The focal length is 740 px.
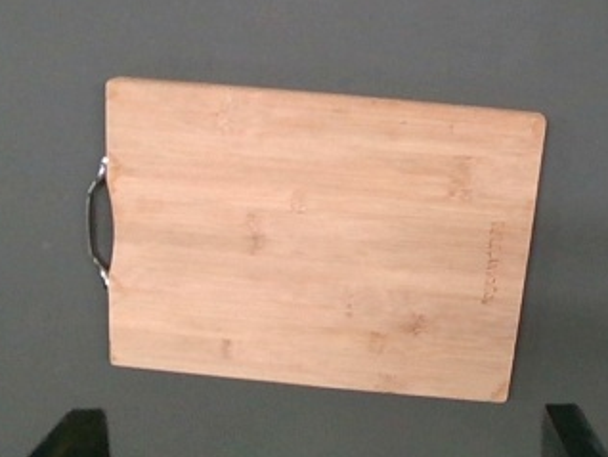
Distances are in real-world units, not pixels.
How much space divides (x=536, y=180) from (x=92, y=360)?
1.301 feet

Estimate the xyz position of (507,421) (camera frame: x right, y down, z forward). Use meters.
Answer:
(0.172, 0.162, 0.621)

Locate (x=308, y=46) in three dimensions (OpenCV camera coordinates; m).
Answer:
(0.004, -0.136, 0.547)

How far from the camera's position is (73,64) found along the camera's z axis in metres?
0.58

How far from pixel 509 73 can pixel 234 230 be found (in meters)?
0.24

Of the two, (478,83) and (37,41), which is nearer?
(478,83)

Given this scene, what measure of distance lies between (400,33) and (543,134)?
0.13 meters

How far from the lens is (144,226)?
0.60m

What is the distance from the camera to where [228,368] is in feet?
2.06

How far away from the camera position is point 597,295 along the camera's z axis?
1.892ft

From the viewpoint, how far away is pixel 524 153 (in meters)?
0.54

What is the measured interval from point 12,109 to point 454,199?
35.0cm

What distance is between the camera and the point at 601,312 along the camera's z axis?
22.87 inches

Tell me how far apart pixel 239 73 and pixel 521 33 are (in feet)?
0.69

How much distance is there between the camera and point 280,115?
1.817ft

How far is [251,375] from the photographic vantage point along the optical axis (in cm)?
62.6

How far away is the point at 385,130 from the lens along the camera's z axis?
0.55m

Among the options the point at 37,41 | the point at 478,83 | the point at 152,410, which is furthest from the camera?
the point at 152,410

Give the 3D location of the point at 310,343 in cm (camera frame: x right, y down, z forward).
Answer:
(0.7, 9.2, 60.9)

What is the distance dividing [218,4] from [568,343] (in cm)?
38.3

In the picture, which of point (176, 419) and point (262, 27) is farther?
point (176, 419)

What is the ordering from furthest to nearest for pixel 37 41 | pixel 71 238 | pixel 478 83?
pixel 71 238 > pixel 37 41 > pixel 478 83

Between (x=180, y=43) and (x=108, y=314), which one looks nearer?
(x=180, y=43)
